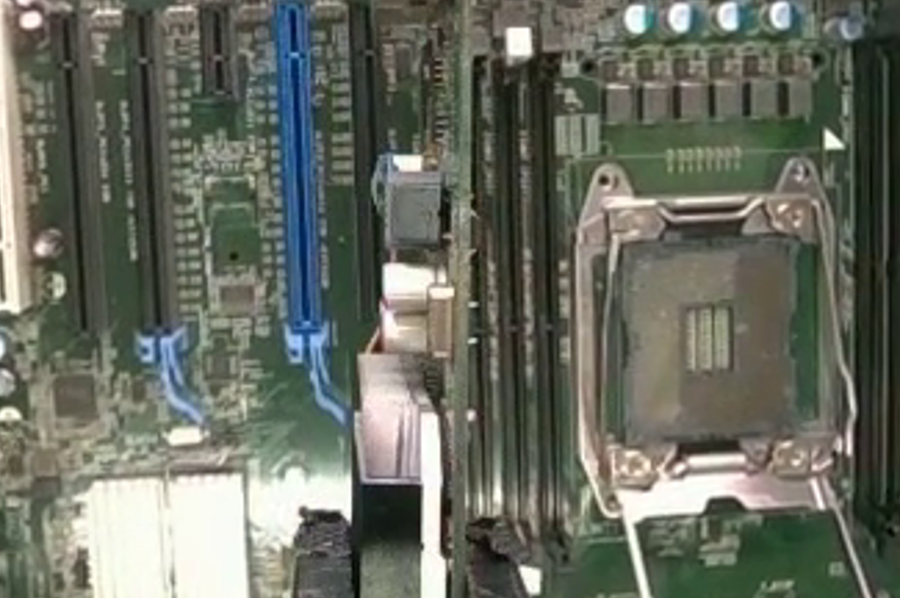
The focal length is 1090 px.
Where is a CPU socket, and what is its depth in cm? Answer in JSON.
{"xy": [707, 314], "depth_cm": 31.4}
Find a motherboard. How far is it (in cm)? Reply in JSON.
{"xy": [726, 4], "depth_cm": 30.1}
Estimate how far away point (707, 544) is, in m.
0.32
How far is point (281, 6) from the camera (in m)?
0.30
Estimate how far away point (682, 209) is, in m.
0.31
